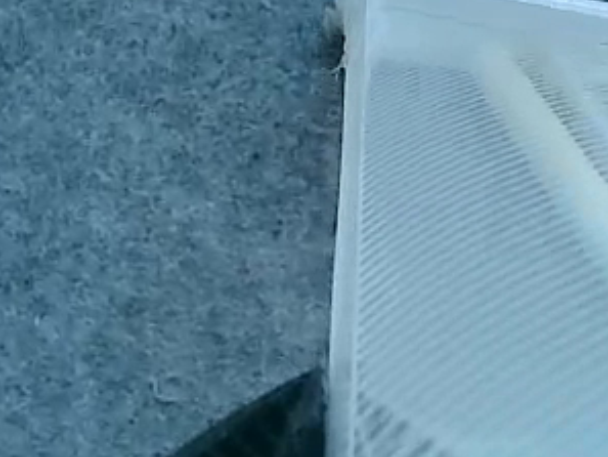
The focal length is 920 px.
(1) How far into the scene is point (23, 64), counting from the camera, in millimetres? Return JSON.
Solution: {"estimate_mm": 264}
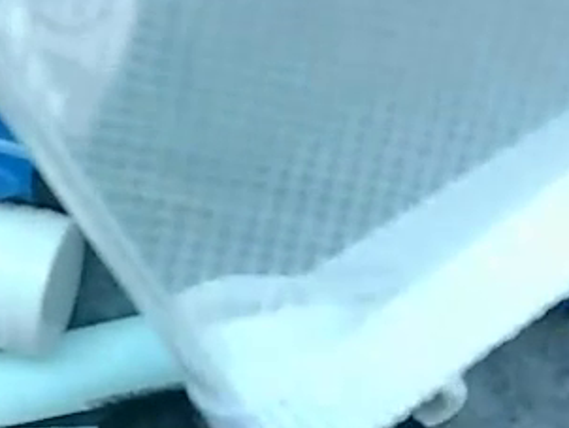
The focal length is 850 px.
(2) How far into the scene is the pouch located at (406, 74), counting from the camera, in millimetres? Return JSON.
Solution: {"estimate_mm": 104}
